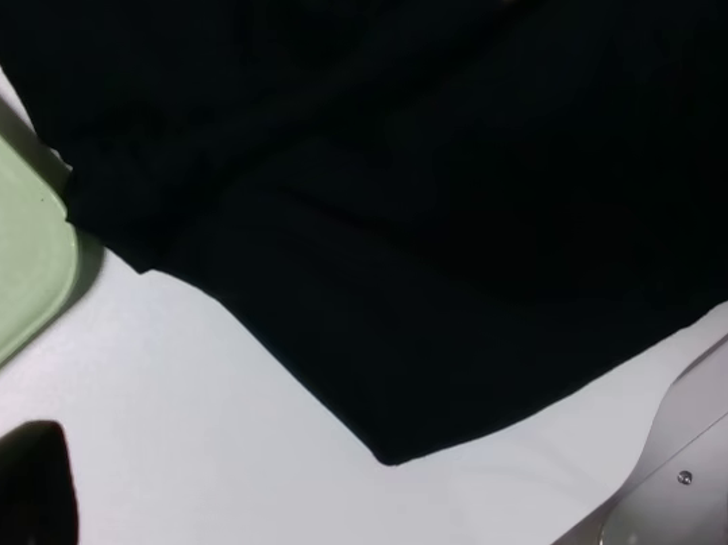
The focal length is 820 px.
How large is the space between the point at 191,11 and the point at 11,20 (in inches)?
2.54

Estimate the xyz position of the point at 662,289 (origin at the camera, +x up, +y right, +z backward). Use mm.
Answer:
(-7, 120, -329)

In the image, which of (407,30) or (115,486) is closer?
(407,30)

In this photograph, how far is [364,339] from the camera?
32.7cm

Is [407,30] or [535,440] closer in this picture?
[407,30]

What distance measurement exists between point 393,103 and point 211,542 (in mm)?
196

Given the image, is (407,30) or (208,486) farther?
(208,486)

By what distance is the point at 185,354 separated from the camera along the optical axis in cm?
32.9

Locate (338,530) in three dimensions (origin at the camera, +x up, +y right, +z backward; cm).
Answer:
(-10.9, -1.1, -34.7)

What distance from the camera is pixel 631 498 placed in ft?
1.535

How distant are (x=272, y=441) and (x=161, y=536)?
6.1cm

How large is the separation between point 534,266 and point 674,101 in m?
0.081

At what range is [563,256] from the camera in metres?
0.325

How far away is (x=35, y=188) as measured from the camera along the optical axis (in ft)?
1.009

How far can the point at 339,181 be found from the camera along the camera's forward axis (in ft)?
1.017

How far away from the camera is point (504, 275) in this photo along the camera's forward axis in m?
0.325

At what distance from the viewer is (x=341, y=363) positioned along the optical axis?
329mm

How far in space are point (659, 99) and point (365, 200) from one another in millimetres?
118

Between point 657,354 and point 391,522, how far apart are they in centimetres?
13.2

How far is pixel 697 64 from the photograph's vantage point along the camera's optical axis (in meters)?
0.308

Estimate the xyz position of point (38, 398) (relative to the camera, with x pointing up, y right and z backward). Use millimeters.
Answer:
(-50, -129, -329)
